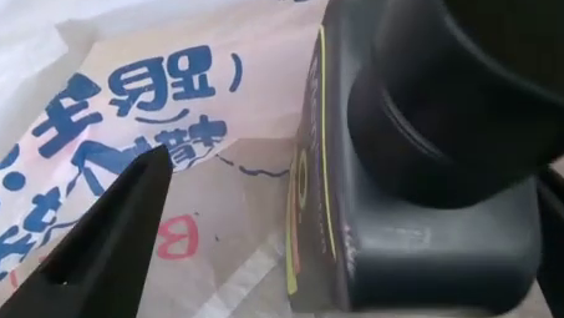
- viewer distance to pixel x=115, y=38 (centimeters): 10.5
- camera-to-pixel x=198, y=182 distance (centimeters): 15.4
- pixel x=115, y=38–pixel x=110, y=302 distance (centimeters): 6.4
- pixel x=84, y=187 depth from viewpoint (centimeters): 13.4
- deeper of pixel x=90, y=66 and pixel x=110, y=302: pixel x=90, y=66
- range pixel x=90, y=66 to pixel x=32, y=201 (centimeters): 4.6
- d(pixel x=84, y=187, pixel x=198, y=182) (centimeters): 3.9
